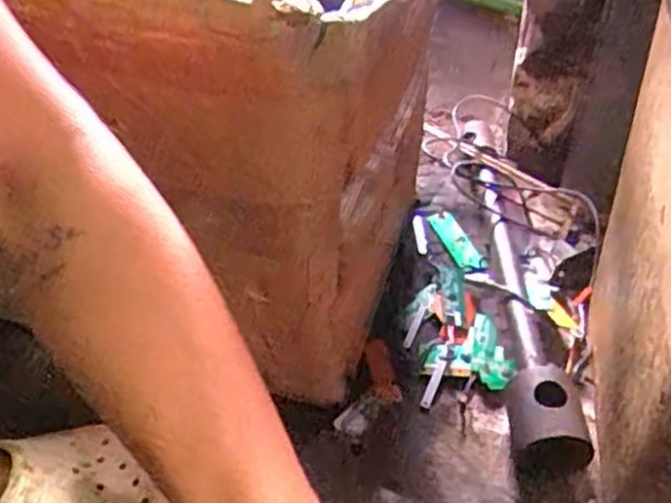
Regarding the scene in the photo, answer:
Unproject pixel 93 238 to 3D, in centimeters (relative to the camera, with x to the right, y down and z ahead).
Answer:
(-10.1, -0.5, 31.7)

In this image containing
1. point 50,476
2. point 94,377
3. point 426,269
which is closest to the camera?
point 94,377

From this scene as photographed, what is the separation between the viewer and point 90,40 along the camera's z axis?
41.5cm

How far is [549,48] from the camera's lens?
2.448 ft

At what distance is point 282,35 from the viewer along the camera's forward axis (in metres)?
0.38

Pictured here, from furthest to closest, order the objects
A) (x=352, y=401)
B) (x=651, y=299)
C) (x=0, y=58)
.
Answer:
(x=352, y=401)
(x=651, y=299)
(x=0, y=58)

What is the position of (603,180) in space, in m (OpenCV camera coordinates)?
(0.313, -0.083, 0.895)

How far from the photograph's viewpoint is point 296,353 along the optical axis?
0.56 metres

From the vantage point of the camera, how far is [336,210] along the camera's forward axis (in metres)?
0.47

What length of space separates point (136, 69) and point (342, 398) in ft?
1.16

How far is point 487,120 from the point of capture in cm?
89.2

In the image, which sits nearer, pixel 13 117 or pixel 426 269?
pixel 13 117

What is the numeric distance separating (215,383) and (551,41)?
0.55 meters

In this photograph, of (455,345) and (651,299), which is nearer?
(651,299)

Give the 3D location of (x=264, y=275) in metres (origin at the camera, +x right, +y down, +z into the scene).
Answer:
(-0.048, 0.016, 0.514)

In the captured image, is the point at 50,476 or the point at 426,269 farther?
the point at 426,269

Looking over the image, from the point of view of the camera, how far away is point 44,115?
302mm

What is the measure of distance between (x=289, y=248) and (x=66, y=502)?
237mm

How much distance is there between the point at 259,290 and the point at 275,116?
148 millimetres

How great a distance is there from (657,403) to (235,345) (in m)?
0.26

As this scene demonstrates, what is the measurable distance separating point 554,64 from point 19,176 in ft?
1.99

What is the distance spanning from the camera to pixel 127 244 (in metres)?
0.32

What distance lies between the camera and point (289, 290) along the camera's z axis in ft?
1.72
